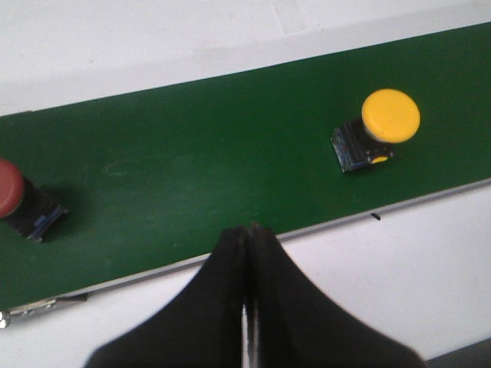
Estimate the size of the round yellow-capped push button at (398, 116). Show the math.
Real size ~ 3.7 cm
Edge pixels: (361, 116), (420, 116)
Size in the image = 420 - 361 = 59 px
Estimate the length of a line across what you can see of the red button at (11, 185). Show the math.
Real size ~ 2.9 cm
Edge pixels: (11, 163), (11, 211)
Size in the image = 211 - 163 = 48 px
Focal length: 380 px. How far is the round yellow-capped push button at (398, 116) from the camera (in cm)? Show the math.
Distance from the camera = focal length * real size / size in the image = 380 * 3.7 / 59 = 23.8 cm
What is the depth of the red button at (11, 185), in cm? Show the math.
Distance from the camera = focal length * real size / size in the image = 380 * 2.9 / 48 = 23.0 cm
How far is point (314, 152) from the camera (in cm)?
31.3
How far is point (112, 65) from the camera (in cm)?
39.5
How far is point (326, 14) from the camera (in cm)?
44.1
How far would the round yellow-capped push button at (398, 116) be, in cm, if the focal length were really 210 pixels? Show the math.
Distance from the camera = focal length * real size / size in the image = 210 * 3.7 / 59 = 13.2 cm
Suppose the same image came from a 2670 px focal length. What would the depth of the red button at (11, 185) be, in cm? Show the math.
Distance from the camera = focal length * real size / size in the image = 2670 * 2.9 / 48 = 161.3 cm
